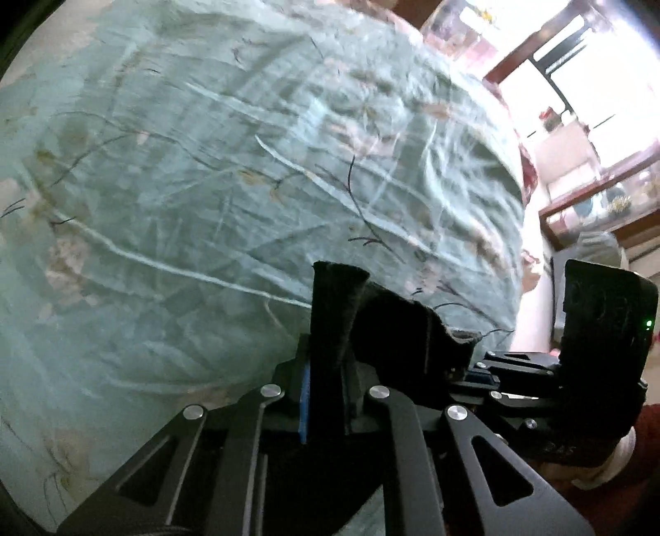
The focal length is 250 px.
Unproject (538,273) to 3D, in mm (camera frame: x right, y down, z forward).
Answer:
(1183, -5, 1069)

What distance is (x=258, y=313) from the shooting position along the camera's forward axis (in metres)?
0.146

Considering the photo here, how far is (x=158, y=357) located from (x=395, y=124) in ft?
0.914

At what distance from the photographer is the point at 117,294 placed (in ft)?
0.372

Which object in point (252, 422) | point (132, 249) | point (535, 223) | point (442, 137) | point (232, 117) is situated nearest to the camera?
point (252, 422)

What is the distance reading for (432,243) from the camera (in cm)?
19.5

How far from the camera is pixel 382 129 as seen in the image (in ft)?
0.702

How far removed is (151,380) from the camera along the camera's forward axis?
11.1 cm

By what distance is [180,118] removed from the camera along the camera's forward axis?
154 millimetres

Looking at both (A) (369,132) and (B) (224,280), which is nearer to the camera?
(B) (224,280)

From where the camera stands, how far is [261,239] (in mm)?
156

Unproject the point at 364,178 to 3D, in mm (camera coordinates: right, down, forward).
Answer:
(29, -76, 191)

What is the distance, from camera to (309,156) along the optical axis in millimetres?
181

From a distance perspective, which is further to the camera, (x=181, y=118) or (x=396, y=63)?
(x=396, y=63)

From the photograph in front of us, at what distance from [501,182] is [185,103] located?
365mm

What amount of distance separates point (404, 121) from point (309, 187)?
0.147 m

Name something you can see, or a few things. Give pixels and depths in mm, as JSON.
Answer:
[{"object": "teal floral bedsheet", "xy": [206, 186], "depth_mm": 152}]

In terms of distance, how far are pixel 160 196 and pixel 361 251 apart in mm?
144
